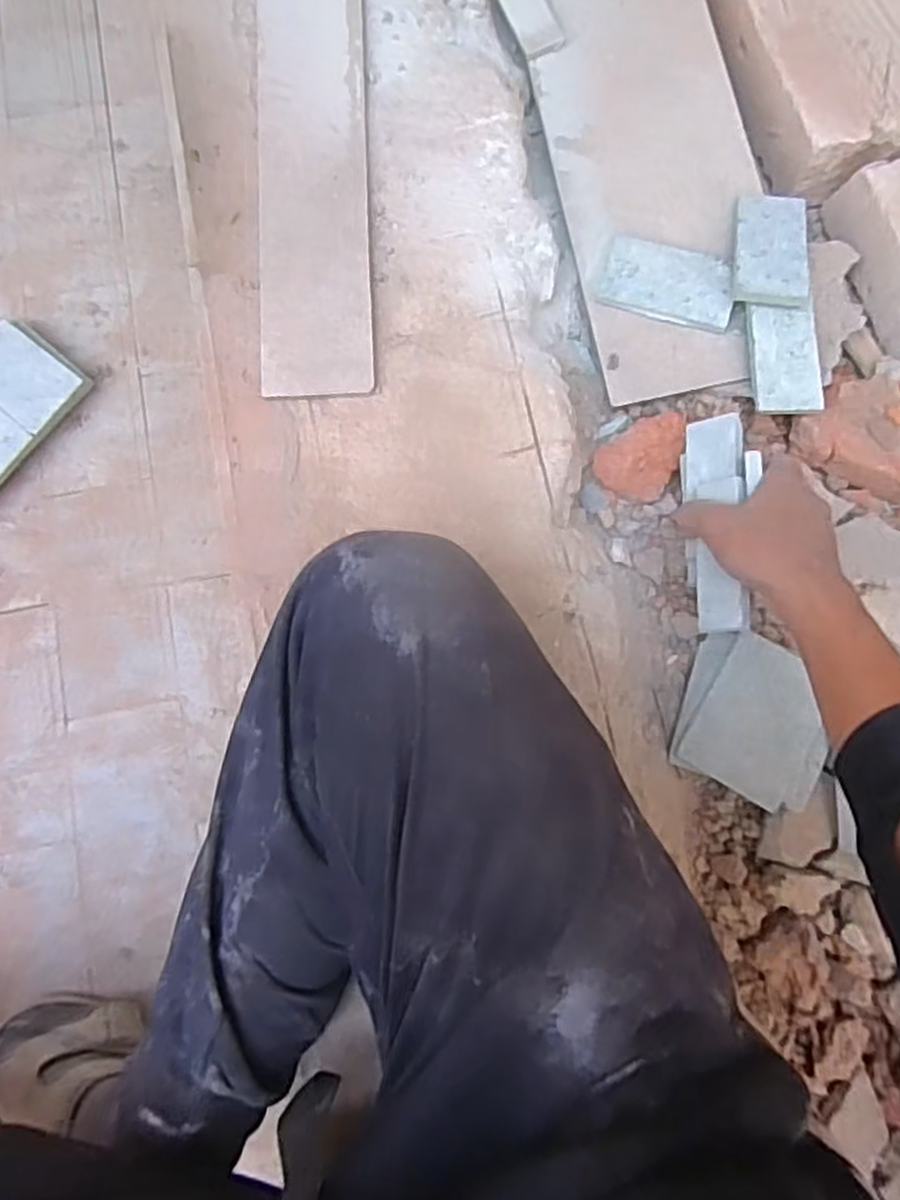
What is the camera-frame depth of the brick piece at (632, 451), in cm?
57.9
